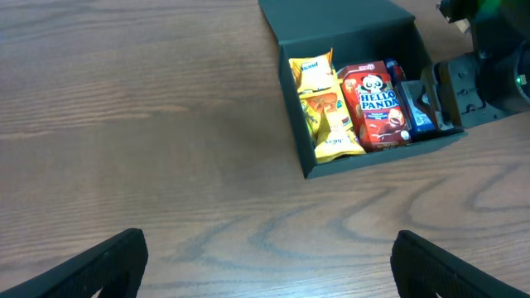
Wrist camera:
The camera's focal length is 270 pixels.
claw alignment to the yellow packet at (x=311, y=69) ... 6.2 centimetres to the right and 0.7 centimetres up
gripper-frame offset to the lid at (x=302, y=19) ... 5.4 centimetres to the right, 7.0 centimetres up and 38.2 centimetres forward
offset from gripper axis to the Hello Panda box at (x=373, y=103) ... 14.7 centimetres to the right and 3.4 centimetres down
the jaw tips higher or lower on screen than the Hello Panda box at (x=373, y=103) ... lower
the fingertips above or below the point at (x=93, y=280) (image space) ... above
